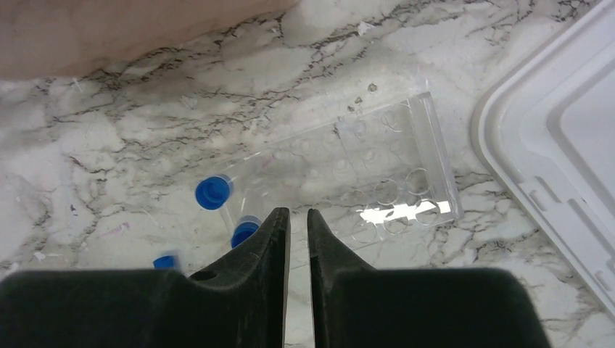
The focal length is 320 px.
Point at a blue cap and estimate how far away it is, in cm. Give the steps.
Position in the image: (214, 188)
Endpoints: (200, 205), (227, 178)
Span in the image = √((227 - 200)² + (205 - 178)²) = 38 px
True span ≈ 1.5 cm
Distance = focal length × true span / span in the image = 320 × 1.5 / 38 = 12.6 cm
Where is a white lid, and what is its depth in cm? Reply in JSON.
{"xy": [543, 121], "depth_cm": 19.0}
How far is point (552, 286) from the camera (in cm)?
22.2
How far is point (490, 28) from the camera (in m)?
0.20
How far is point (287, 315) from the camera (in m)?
0.23
